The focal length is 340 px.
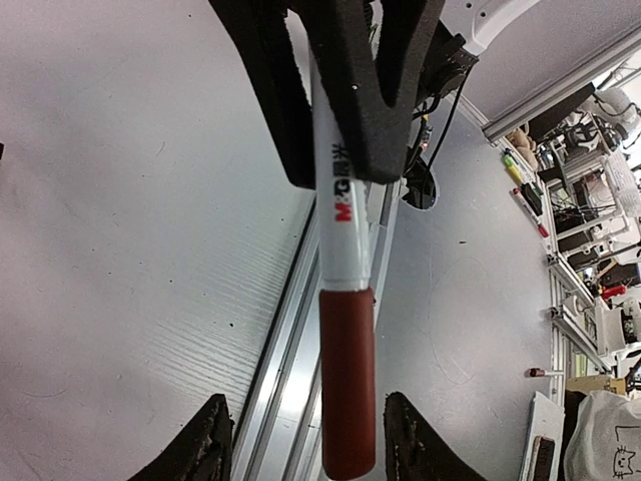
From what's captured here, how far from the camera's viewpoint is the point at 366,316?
64 mm

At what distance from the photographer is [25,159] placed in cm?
20.0

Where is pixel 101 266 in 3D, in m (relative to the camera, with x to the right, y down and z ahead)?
(-0.151, 0.023, 0.213)

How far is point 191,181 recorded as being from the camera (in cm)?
27.2

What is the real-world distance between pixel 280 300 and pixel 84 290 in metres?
0.16

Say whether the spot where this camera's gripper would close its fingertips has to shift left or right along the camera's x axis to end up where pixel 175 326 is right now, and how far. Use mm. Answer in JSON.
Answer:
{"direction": "left", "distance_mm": 99}

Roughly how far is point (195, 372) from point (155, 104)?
23.4 cm

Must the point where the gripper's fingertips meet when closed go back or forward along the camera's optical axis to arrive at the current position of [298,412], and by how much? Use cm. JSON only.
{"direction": "forward", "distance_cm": 14.5}

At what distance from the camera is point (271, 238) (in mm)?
294

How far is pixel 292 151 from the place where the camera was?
0.07m

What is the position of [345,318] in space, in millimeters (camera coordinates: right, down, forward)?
(6, 16, 62)

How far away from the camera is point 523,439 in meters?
0.37

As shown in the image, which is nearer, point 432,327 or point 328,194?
point 328,194

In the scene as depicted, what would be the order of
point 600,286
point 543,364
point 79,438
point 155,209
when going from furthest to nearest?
point 600,286, point 543,364, point 155,209, point 79,438

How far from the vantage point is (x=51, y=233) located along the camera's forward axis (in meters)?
0.20

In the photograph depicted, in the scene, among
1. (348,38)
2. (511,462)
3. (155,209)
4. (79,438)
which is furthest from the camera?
(511,462)

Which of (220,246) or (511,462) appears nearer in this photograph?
(220,246)

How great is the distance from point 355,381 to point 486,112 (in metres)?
0.69

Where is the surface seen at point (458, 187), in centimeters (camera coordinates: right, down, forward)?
(21.5, -6.8, 46.8)

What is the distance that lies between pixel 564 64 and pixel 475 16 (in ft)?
1.12

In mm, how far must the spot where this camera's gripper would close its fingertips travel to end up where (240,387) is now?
164

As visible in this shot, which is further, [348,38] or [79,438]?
[79,438]

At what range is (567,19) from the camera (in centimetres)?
37.6

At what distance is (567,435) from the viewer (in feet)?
1.83

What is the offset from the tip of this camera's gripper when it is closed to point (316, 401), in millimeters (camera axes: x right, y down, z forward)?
(4, 81, 155)

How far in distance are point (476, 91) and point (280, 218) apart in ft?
1.63

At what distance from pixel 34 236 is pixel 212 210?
0.482 feet
